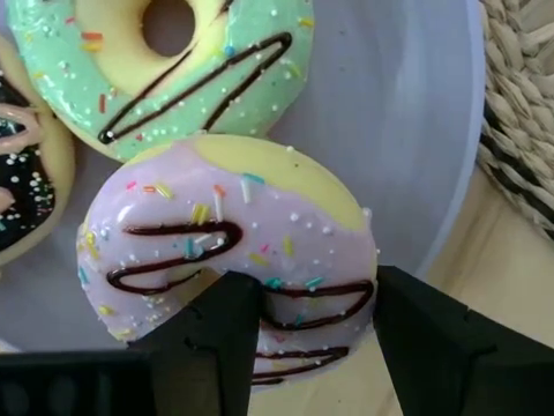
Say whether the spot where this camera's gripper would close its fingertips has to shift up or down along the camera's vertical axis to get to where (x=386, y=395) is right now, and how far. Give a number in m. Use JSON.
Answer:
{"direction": "down", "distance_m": 0.061}

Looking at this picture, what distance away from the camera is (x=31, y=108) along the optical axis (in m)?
0.11

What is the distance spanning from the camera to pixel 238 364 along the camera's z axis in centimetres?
7.2

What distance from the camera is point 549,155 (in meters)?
0.12

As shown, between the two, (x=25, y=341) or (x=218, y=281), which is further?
(x=25, y=341)

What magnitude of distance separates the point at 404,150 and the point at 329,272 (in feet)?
0.17

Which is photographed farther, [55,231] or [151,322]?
[55,231]

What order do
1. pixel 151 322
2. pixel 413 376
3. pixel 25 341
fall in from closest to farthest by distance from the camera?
pixel 413 376 → pixel 151 322 → pixel 25 341

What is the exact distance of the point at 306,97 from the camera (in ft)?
0.40

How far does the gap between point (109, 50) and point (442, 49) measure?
90 mm

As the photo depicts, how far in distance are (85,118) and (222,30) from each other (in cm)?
4.4

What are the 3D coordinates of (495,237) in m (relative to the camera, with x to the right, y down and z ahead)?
(0.080, 0.011, 0.135)

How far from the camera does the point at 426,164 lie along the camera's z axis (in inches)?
4.49

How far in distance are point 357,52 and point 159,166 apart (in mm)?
70

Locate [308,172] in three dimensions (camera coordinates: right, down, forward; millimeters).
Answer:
(7, -8, 87)

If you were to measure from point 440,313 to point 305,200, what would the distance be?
0.117 ft

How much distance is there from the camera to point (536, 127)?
4.69 inches

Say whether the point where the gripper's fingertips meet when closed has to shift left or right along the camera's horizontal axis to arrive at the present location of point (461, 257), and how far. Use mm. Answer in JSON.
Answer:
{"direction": "right", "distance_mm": 56}

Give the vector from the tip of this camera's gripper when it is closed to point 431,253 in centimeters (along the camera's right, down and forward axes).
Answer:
(3.5, -0.6, 0.4)

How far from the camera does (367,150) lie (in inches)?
4.84

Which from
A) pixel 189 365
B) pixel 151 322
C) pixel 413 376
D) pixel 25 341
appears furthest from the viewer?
pixel 25 341

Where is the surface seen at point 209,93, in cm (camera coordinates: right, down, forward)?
(-1.7, -3.0, 9.7)

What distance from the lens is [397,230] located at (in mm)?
122

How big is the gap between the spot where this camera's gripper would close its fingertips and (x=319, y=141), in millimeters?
46

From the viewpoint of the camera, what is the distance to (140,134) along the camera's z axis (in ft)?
0.33

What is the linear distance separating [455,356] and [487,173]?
0.09 metres

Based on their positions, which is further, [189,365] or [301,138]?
[301,138]
